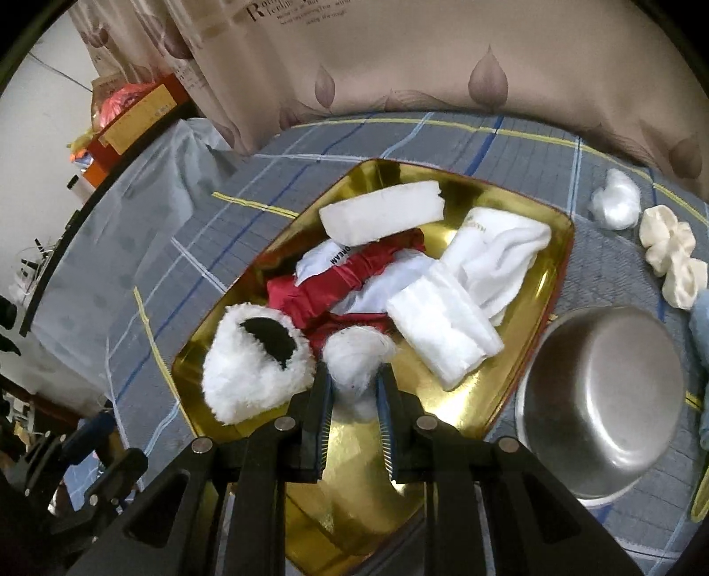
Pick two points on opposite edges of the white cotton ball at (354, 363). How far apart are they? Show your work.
True size ≈ 4.7 cm
Endpoints: (337, 420), (366, 326)
Size in the image = √((366 − 337)² + (420 − 326)²) = 98 px
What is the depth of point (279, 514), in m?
0.047
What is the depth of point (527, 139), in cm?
22.3
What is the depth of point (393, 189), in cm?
16.2
